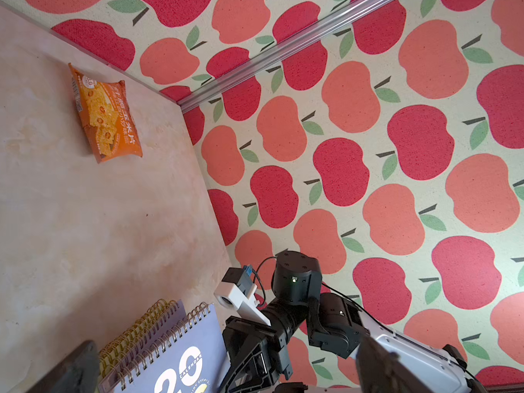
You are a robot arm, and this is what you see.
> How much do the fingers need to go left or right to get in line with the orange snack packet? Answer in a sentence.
For the fingers to line up with the orange snack packet, the hand should shift 0.176 metres left.
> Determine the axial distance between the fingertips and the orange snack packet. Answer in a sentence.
The forward offset of the orange snack packet from the gripper's fingertips along the tool axis is 0.345 metres.
